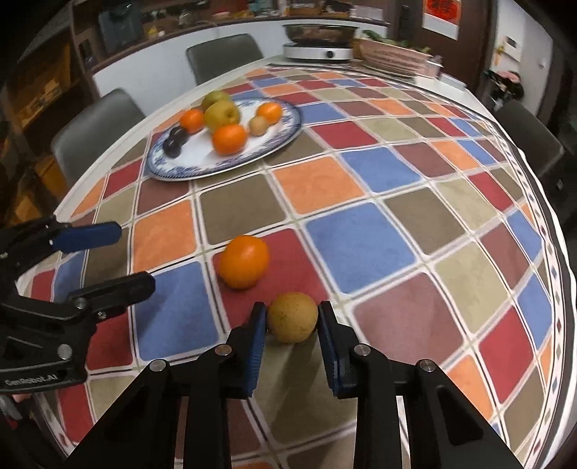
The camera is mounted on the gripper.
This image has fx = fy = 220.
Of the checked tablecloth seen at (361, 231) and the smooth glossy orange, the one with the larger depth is the checked tablecloth.
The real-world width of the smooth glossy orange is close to 3.5 centimetres.
